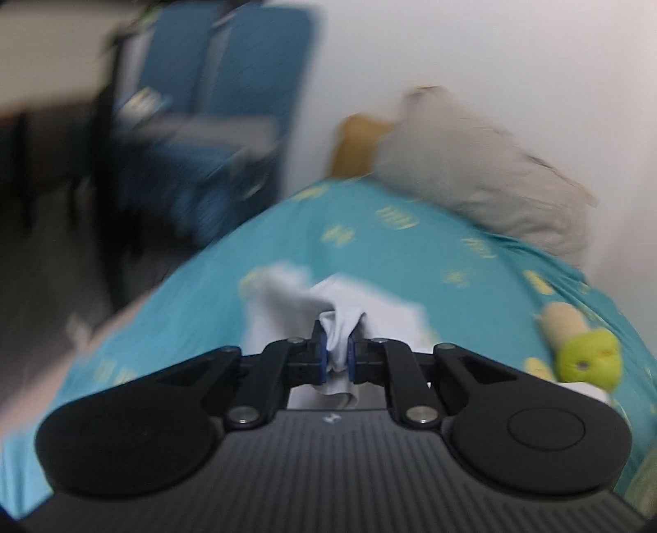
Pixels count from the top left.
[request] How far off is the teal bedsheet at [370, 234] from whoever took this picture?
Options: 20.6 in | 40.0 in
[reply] 20.6 in
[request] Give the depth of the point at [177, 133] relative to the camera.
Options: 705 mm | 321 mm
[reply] 705 mm
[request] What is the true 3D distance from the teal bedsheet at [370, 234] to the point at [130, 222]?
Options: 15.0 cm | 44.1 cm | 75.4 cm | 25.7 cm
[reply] 75.4 cm
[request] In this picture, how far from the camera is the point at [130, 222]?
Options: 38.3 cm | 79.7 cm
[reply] 79.7 cm
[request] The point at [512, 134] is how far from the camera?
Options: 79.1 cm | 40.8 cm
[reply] 79.1 cm
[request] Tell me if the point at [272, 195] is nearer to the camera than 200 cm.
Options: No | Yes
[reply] Yes
